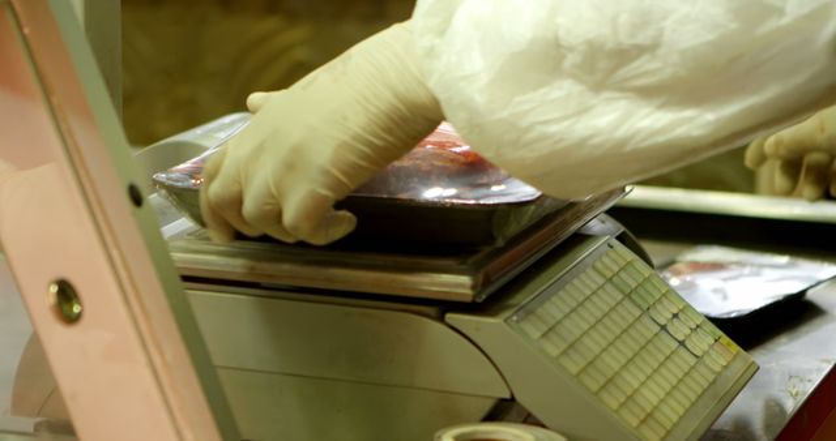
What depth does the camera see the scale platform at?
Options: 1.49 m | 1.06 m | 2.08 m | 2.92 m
1.49 m
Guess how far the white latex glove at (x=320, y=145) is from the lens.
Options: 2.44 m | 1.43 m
1.43 m
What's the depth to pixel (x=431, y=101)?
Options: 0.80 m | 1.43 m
1.43 m
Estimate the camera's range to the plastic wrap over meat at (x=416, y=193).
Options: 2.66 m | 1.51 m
1.51 m
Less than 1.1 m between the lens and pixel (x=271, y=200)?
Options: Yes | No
No
